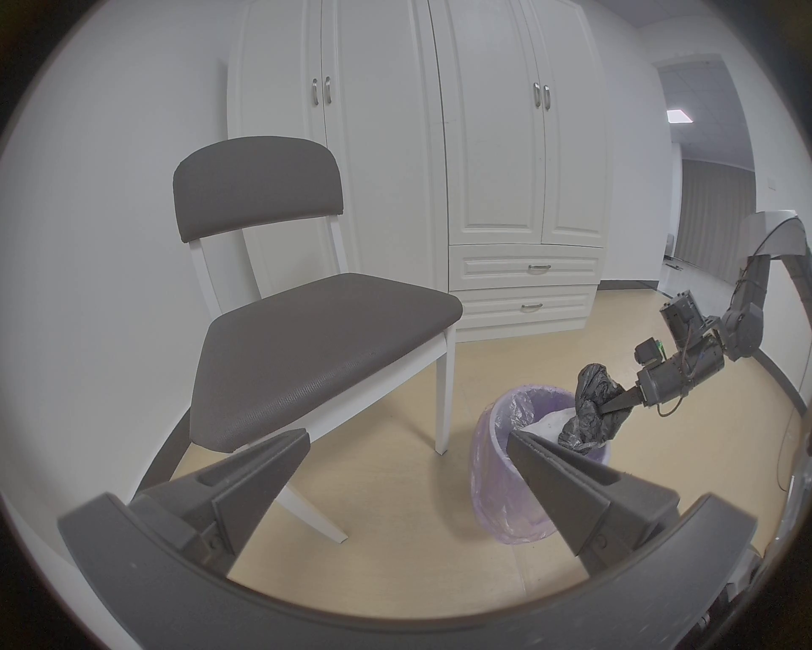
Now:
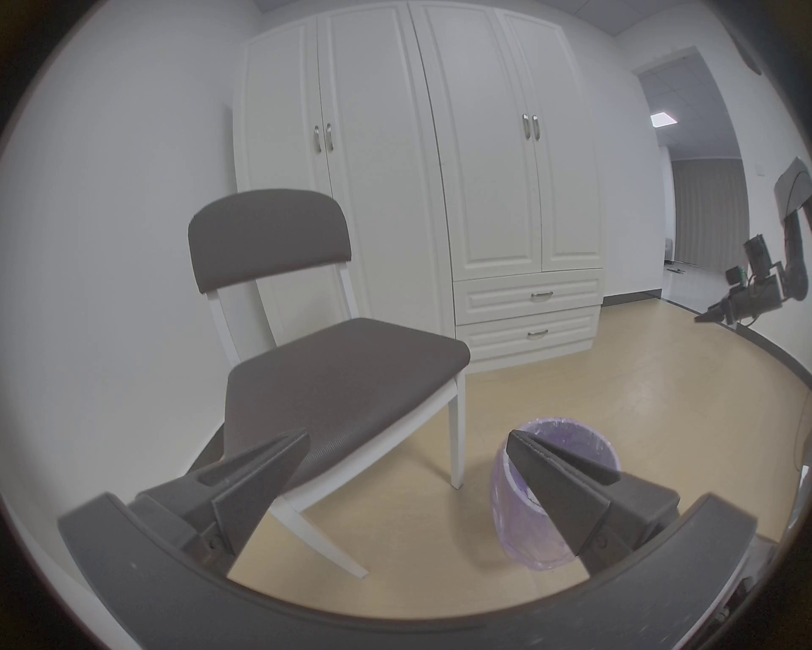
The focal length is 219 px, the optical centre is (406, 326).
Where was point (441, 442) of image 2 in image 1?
[427, 406]
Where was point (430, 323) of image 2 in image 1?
[422, 286]
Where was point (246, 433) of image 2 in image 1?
[218, 379]
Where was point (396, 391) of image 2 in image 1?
[380, 338]
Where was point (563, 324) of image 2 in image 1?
[558, 300]
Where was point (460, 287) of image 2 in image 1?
[456, 252]
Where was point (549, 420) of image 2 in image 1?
[537, 388]
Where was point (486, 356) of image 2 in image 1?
[477, 325]
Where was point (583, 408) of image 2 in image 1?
[571, 384]
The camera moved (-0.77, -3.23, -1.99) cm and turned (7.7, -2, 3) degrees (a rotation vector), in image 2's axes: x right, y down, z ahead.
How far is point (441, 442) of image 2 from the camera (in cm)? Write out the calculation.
Same point in image 1: (427, 406)
Lens distortion: too large to triangulate
Estimated depth ≈ 67.3 cm
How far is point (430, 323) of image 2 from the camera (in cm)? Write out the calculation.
Same point in image 1: (422, 286)
Lens distortion: small
With the camera's turn undone = (422, 286) rotated by (-7.7, 2, -3) degrees = (428, 315)
Shift in y = 315 - 323 = -8 px, too small to triangulate
Estimated depth ≈ 89.3 cm
